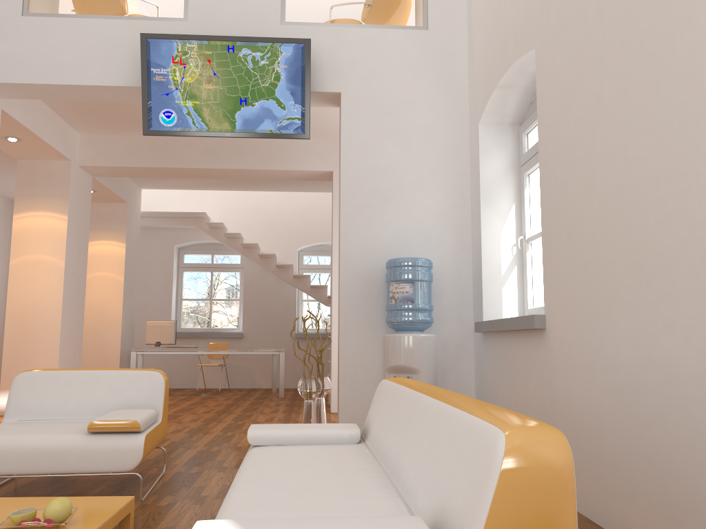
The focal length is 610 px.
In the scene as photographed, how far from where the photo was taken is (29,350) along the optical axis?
7040mm

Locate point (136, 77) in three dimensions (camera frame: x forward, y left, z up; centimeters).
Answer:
(521, 184, 160)

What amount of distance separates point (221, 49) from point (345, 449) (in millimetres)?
3643

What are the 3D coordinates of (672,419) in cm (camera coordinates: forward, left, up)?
(225, -118, -57)

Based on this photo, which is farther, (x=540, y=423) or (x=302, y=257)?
(x=302, y=257)

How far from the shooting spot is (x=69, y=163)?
24.1 feet

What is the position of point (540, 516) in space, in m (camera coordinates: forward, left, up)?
(1.23, -0.38, -0.51)

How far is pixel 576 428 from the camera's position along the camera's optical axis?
307cm

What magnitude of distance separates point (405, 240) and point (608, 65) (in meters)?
2.59

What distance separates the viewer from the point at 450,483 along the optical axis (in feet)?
4.84

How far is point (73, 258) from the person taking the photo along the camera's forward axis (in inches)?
293

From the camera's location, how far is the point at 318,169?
7719 mm

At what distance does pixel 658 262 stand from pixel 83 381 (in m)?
3.26

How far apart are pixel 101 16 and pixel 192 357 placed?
709 centimetres

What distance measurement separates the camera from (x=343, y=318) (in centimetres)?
506

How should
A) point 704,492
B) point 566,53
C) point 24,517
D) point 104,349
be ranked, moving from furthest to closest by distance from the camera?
point 104,349 → point 566,53 → point 24,517 → point 704,492

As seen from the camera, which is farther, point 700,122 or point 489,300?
point 489,300

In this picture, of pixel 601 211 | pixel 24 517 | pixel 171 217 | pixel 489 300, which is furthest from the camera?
pixel 171 217

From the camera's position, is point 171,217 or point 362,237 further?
point 171,217

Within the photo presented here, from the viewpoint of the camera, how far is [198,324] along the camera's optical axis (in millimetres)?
13329

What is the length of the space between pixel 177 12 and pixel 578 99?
3.74 meters

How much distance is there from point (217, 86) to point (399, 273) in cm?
218

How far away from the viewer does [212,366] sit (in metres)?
10.3
